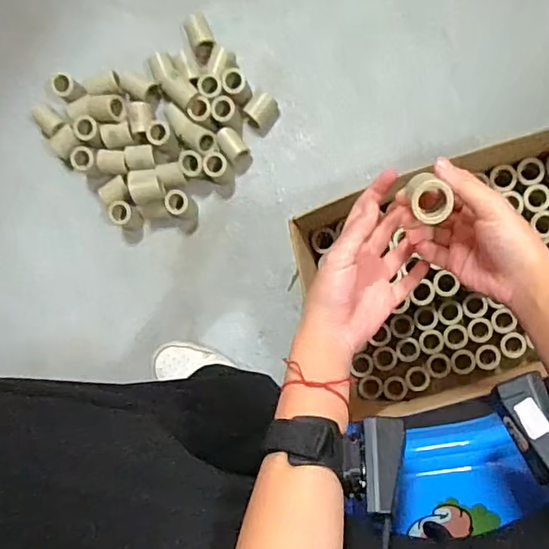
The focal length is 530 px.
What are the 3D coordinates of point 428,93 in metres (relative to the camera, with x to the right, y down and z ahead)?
(0.191, -0.206, 0.673)

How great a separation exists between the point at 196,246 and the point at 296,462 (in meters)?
0.435

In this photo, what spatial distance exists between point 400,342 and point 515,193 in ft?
0.650

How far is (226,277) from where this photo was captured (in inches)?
27.78

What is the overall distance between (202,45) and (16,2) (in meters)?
0.254

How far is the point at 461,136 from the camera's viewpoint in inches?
25.77

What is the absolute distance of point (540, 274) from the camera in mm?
341

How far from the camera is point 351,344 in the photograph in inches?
15.65

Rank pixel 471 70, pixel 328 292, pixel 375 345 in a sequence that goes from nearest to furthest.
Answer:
pixel 328 292, pixel 375 345, pixel 471 70

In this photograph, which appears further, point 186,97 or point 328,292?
point 186,97

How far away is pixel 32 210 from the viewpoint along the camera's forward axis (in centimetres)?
77.7

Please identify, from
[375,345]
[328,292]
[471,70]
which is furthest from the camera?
[471,70]

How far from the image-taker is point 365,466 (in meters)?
0.336

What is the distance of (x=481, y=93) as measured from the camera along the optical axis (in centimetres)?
66.5

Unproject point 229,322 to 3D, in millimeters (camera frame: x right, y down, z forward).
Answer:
(-52, 68, 699)

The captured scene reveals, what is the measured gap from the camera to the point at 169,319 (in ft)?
2.341

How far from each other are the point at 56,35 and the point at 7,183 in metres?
0.191

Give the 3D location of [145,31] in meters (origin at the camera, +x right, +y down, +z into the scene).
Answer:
(-0.144, -0.281, 0.770)

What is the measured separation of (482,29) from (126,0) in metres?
0.435

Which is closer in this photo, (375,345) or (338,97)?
(375,345)

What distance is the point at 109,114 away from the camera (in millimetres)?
733

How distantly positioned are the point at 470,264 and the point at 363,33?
39.6cm

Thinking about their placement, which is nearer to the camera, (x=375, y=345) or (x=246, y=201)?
(x=375, y=345)
